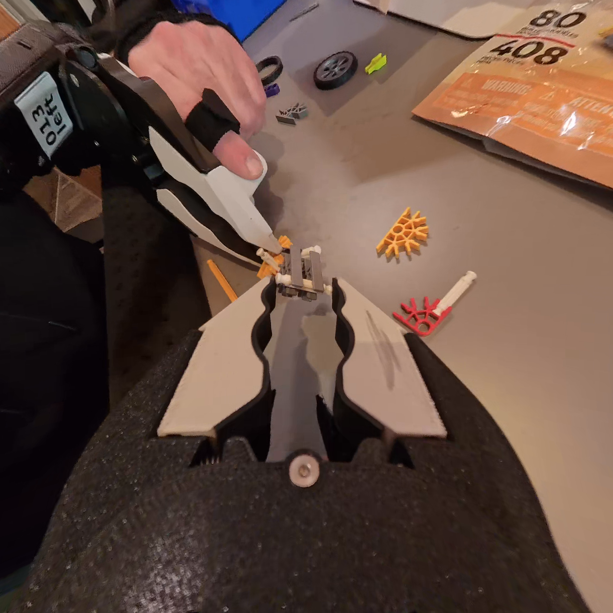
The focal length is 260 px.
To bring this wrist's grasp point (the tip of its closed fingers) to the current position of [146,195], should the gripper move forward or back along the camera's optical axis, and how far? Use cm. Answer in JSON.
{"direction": "forward", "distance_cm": 5.5}

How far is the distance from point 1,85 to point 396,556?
0.247 metres

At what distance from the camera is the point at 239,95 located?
0.609 feet

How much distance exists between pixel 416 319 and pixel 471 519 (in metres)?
0.120

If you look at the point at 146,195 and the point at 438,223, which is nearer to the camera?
the point at 438,223

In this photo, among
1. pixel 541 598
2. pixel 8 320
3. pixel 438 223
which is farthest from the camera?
pixel 8 320

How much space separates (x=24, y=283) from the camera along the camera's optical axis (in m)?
0.212

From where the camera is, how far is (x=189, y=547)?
42mm

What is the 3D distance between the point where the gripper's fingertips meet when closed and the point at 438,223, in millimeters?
100

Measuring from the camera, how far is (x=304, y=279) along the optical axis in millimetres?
140

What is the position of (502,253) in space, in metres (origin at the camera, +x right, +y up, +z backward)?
(0.116, 0.031, -0.153)

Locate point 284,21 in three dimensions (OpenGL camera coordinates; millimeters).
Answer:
(-29, 387, -349)

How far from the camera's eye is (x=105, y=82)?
0.142 meters

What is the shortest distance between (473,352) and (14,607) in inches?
6.73

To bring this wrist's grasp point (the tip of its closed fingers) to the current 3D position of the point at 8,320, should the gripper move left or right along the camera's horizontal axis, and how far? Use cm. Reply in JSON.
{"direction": "left", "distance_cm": 22.7}

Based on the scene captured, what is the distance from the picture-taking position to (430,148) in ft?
0.643

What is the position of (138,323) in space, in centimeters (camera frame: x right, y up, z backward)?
(-14.2, -1.5, -21.8)

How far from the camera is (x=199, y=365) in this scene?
79 millimetres

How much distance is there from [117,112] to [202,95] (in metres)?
0.049

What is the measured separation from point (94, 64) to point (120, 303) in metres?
0.169

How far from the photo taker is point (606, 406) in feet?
0.378

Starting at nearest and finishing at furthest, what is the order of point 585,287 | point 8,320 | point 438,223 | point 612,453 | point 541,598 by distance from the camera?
point 541,598, point 612,453, point 585,287, point 438,223, point 8,320

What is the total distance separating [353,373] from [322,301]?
11.0 centimetres

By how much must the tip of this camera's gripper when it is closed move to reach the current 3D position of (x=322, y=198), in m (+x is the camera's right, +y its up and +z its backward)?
(0.013, 0.077, -0.066)

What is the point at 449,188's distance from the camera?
0.179 metres

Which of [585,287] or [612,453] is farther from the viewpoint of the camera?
[585,287]

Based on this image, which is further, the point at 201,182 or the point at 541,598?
the point at 201,182
